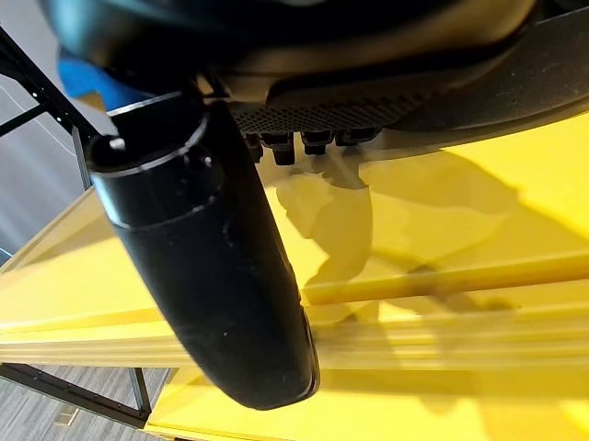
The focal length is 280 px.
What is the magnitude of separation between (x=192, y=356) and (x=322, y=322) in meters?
0.043

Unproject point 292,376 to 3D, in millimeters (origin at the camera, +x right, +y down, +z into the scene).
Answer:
(-1, 46, 86)

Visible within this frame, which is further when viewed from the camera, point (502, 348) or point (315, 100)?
point (502, 348)

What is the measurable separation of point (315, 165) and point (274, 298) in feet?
0.359

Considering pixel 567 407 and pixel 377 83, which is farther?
pixel 567 407

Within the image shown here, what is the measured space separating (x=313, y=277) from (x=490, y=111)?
0.111 meters

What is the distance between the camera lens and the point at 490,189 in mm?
110

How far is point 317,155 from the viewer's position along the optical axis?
17.1 cm

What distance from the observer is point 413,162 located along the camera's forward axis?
13.6 centimetres

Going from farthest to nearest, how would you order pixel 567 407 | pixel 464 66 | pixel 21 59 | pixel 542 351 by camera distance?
pixel 21 59 > pixel 567 407 > pixel 542 351 > pixel 464 66

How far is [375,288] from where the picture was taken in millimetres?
99

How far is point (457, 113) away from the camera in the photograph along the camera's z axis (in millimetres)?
131

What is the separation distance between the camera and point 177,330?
2.79 inches

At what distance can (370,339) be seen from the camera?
0.305 ft

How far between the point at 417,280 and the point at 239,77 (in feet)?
0.281

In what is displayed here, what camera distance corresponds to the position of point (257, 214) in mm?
64

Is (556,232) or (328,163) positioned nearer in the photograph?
(556,232)

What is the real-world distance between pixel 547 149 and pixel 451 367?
9.5 cm

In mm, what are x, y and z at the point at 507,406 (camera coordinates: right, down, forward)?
(106, 89, 137)

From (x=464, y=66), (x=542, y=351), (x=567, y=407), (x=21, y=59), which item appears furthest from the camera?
(x=21, y=59)

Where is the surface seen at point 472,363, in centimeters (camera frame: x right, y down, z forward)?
(5.7, 4.4, 9.0)

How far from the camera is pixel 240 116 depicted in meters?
0.072
